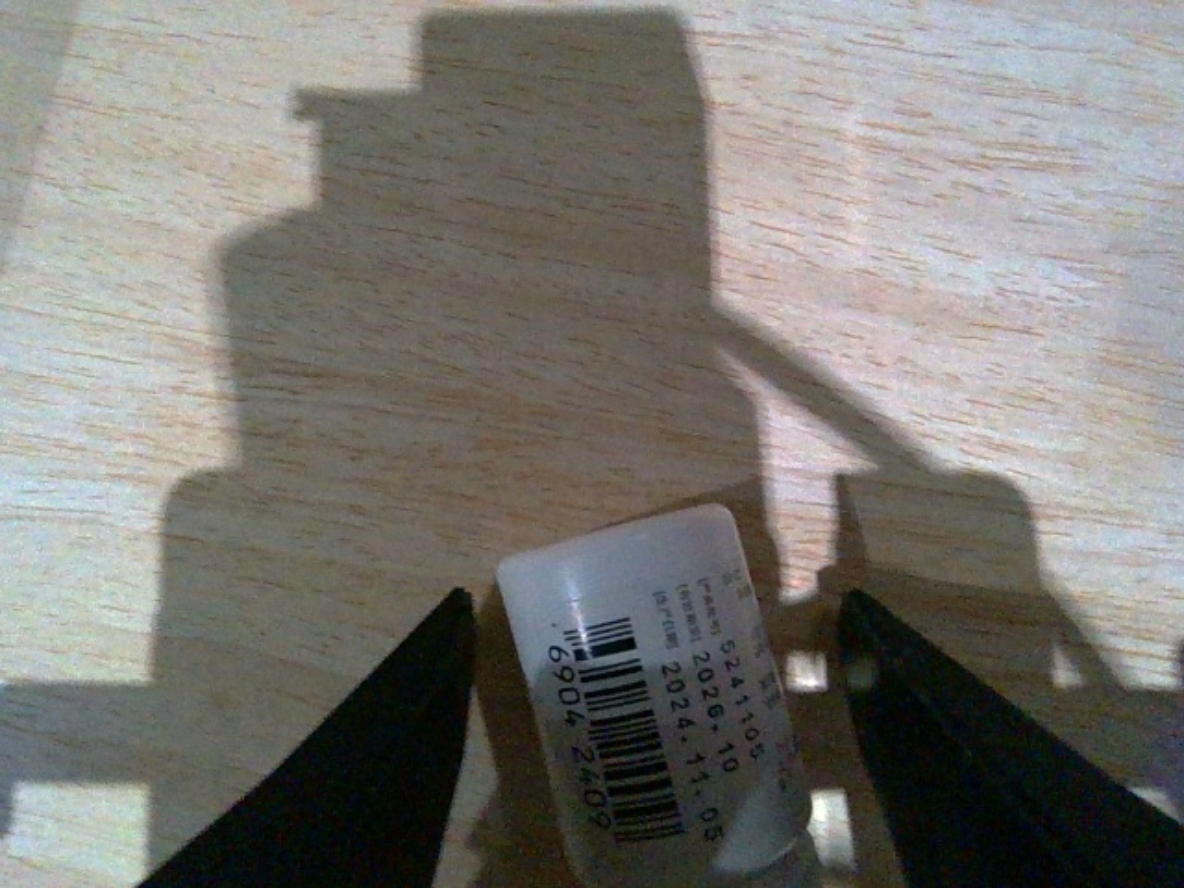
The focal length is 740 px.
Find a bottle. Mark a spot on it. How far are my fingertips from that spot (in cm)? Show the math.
Where the fingertips would meet: pixel (650, 618), depth ≈ 10.0 cm
Bottle: pixel (635, 618), depth ≈ 7.9 cm
Forward = object depth - fingertip depth = 7.9 - 10.0 = -2.1 cm
Right of the fingertips ≈ -0.3 cm
Down from the fingertips ≈ -0.5 cm
Total distance = √(forward² + right² + down²) = √((-2.1)² + (-0.3)² + (-0.5)²) = 2.2 cm
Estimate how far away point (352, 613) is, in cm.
10.6
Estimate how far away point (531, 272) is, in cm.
11.1
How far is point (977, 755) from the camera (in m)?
0.071
